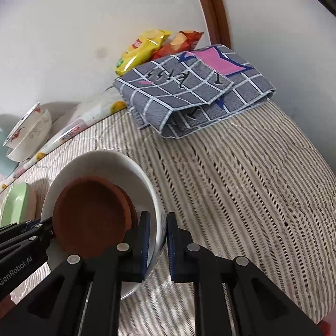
[request] Let me know the depth of the folded grey checked cloth seen at 196,90. Give it in inches. Answer in JSON.
[reply] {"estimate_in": 10.0}
[request] How far back from the lens is the white bowl seen at 92,165 (inches)? Answer in JSON.
[reply] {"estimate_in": 5.3}
[request] between the point at 46,132 and the point at 277,250 which is further from camera
Answer in JSON.
[reply] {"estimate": "point at 46,132"}
[request] Roughly how much farther back than the point at 122,204 is the point at 110,109 (inches)? Answer in JSON.
[reply] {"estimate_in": 7.8}
[request] Given the point at 104,191 and the point at 87,107, return the one closer to the camera. Answer in JSON.
[reply] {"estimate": "point at 104,191"}
[request] What's the range from the camera to the brown clay dish seen at 92,214 (inches)? Answer in JSON.
[reply] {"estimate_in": 4.8}
[request] What's the distance to the point at 32,230 from the camera position (inches)? Answer in JSON.
[reply] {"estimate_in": 3.3}
